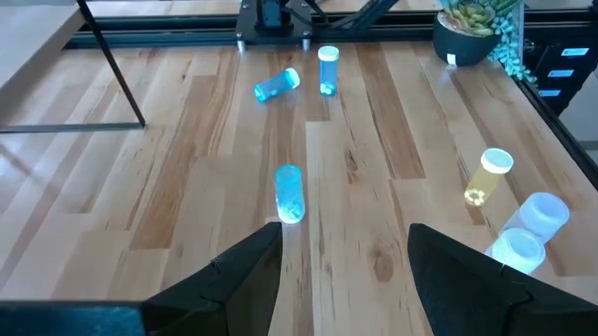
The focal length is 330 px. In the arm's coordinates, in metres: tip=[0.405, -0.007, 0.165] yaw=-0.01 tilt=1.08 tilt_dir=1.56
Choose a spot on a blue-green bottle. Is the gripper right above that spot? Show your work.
Blue-green bottle: at (288, 192)
Where the gripper would land: below the image
Error right in the image: about -0.040 m
Error up in the image: about 0.127 m
Image right, in the arm's axes = (cos(yaw), sin(yaw)) = (cos(-0.01), sin(-0.01)) = (1.000, -0.010)
Image up, in the arm's axes = (-sin(yaw), cos(yaw)) = (0.010, 1.000)
Move = error right * image right + error up * image up = -0.040 * (1.000, -0.010) + 0.127 * (0.010, 1.000) = (-0.039, 0.127) m
Goal = tip + move = (0.405, -0.007) + (-0.039, 0.127) = (0.366, 0.120) m
Length of the move = sqrt((-0.039)^2 + 0.127^2) = 0.133 m
Lined up (within 0.02 m)? 0.133 >= 0.02, so no
